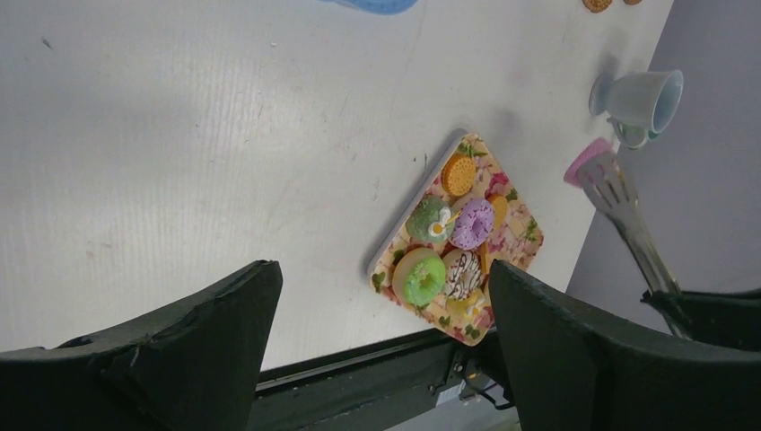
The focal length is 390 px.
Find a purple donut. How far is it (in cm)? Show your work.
Location: (474, 224)
Endpoints: (462, 248), (486, 200)
Apparent span = sqrt((486 - 462)**2 + (248 - 200)**2) = 54 px
True span ~ 6.4 cm
Distance = focal length * true span / apparent span = 390 * 6.4 / 54 = 46.2 cm
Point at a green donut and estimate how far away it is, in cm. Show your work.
Location: (426, 215)
Endpoints: (422, 240), (442, 200)
Apparent span = sqrt((442 - 422)**2 + (240 - 200)**2) = 45 px
True span ~ 5.0 cm
Distance = focal length * true span / apparent span = 390 * 5.0 / 45 = 43.3 cm
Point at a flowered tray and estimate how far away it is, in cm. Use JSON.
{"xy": [460, 318], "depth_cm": 58.1}
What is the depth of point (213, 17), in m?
0.265
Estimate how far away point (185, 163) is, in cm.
28.7
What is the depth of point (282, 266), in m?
0.368
